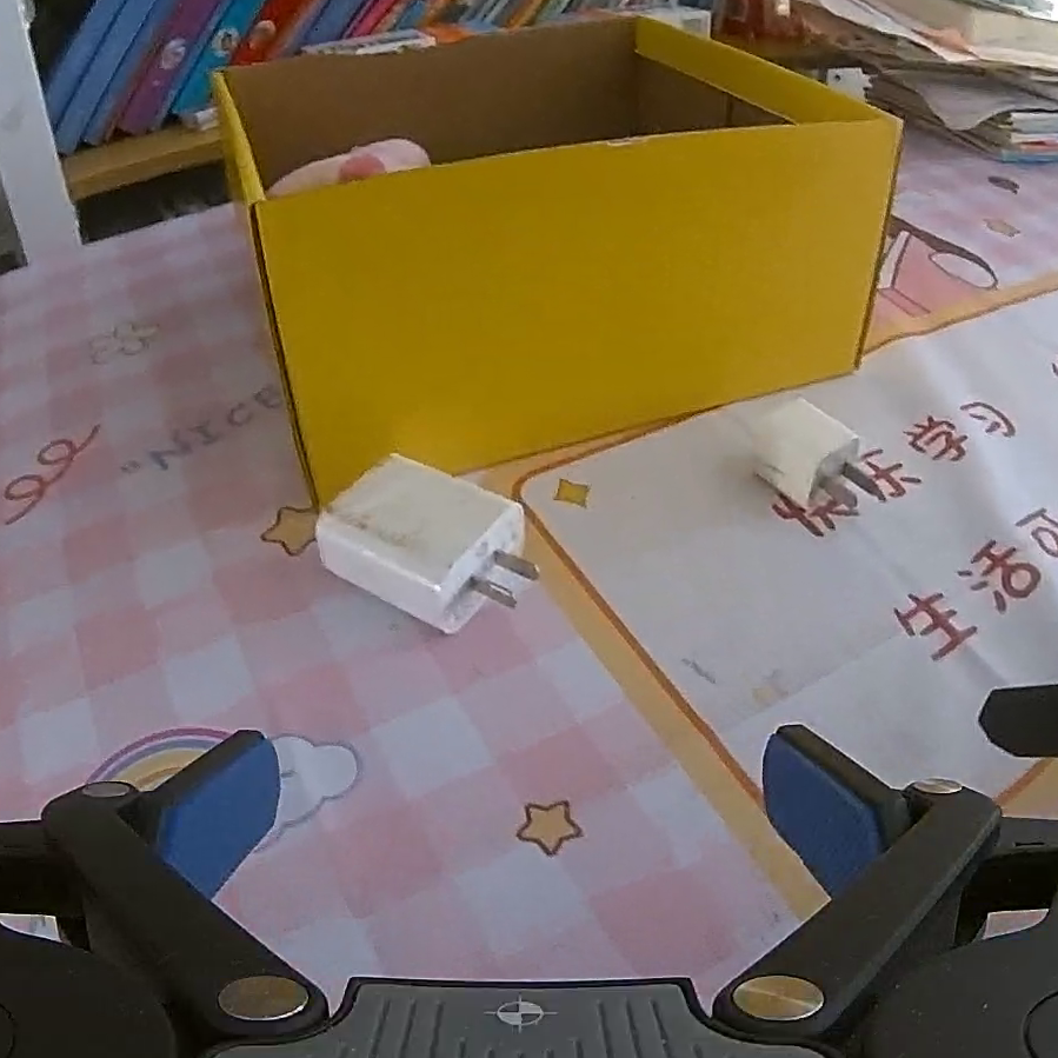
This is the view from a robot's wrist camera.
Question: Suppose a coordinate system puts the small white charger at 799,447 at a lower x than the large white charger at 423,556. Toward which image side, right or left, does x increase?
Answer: left

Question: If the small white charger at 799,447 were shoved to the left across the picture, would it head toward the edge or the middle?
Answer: the middle

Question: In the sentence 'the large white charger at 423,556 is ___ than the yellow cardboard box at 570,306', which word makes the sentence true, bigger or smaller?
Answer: smaller

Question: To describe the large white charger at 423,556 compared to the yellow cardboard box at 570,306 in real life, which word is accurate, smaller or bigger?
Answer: smaller

